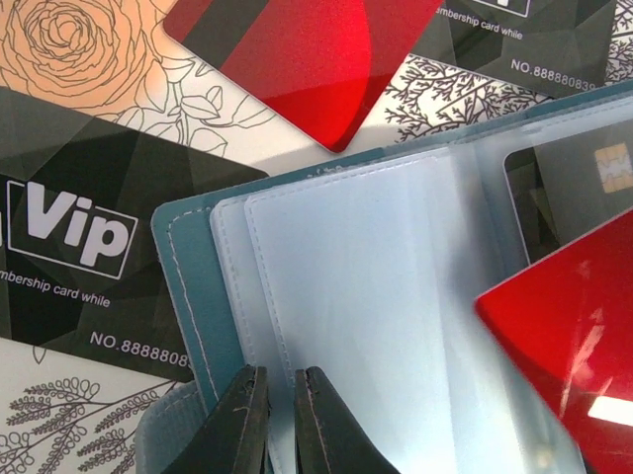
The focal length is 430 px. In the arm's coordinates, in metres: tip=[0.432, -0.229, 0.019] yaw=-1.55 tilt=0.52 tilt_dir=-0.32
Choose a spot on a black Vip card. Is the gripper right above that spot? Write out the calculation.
Black Vip card: at (57, 180)
Where the gripper would land: (280, 387)
Offset right in the image: about -0.050 m
Offset up in the image: about 0.048 m
Image right, in the arm's axes = (cos(yaw), sin(yaw)) = (cos(-1.55), sin(-1.55)) = (0.021, -1.000)
Image up, in the arm's axes = (-sin(yaw), cos(yaw)) = (1.000, 0.021)
Move = offset right * image right + offset up * image up = -0.050 * (0.021, -1.000) + 0.048 * (1.000, 0.021) = (0.047, 0.051) m
Target = tip + move = (0.432, -0.229) + (0.047, 0.051) = (0.479, -0.178) m
Distance to move = sqrt(0.047^2 + 0.051^2) = 0.069 m
Lined up (within 0.02 m)? 0.069 >= 0.02, so no
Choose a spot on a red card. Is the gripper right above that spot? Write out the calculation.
Red card: at (311, 54)
Where the gripper would land: (280, 387)
Offset right in the image: about 0.010 m
Offset up in the image: about 0.081 m
Image right, in the arm's axes = (cos(yaw), sin(yaw)) = (cos(-1.55), sin(-1.55)) = (0.021, -1.000)
Image up, in the arm's axes = (-sin(yaw), cos(yaw)) = (1.000, 0.021)
Move = offset right * image right + offset up * image up = 0.010 * (0.021, -1.000) + 0.081 * (1.000, 0.021) = (0.081, -0.008) m
Target = tip + move = (0.432, -0.229) + (0.081, -0.008) = (0.513, -0.237) m
Distance to move = sqrt(0.081^2 + (-0.008)^2) = 0.081 m
Lined up (within 0.02 m)? 0.081 >= 0.02, so no
